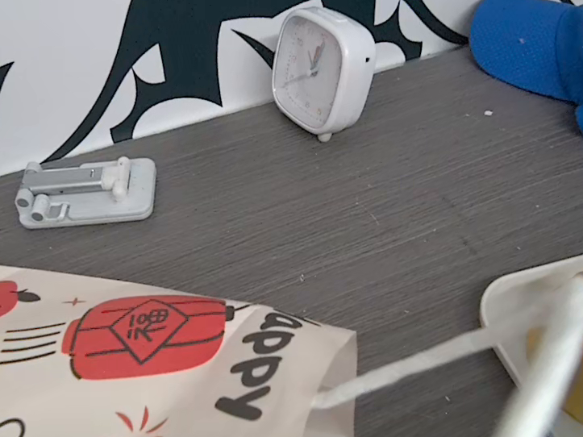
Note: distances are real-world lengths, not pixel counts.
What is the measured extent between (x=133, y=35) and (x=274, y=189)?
0.191 meters

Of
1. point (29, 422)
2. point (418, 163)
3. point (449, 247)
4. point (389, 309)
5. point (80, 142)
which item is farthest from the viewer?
point (80, 142)

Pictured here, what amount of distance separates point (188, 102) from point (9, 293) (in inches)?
14.69

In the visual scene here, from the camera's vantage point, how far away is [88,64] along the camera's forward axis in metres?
0.493

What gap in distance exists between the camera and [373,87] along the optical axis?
573 millimetres

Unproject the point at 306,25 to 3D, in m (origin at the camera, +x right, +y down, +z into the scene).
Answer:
(0.010, -0.156, 0.483)

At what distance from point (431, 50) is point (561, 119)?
18.2 cm

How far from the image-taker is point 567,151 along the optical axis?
49.5cm

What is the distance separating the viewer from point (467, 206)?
0.448m

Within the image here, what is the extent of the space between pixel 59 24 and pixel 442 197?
0.355 m

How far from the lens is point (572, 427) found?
0.318 meters

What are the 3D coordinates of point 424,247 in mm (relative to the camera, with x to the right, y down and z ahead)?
(97, 21, 416)

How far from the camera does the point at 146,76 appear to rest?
523mm

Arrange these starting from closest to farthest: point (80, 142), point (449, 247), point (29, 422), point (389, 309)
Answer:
point (29, 422) < point (389, 309) < point (449, 247) < point (80, 142)

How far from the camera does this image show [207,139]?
51.5 cm

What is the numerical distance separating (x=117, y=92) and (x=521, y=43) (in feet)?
1.313

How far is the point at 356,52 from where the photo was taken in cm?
45.6

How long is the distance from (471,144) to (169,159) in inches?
10.67

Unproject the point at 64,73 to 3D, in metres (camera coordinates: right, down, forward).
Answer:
(-0.211, -0.125, 0.487)

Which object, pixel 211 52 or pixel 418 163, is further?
pixel 211 52

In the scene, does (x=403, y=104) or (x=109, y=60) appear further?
(x=403, y=104)

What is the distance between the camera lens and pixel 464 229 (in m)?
0.430

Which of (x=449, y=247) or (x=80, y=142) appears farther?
(x=80, y=142)
